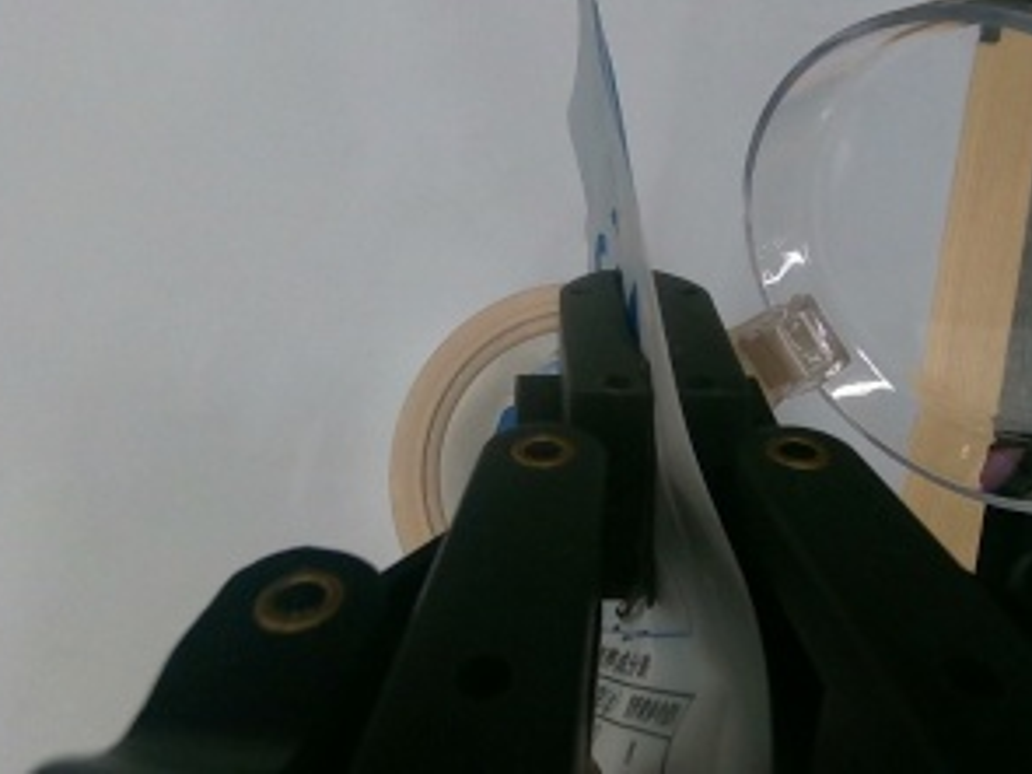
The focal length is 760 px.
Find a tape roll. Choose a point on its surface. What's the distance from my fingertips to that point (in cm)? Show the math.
Where the fingertips would meet: at (610, 321), depth ≈ 10.8 cm
Tape roll: at (512, 323), depth ≈ 15.7 cm
Ahead = object depth - fingertip depth = 15.7 - 10.8 = 4.9 cm
Right of the fingertips ≈ -1.8 cm
Down from the fingertips ≈ -0.2 cm
Distance = √(ahead² + right² + down²) = √(4.9² + (-1.8)² + (-0.2)²) = 5.2 cm
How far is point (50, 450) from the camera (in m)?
0.226
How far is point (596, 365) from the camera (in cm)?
9.2
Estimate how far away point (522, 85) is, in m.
0.266
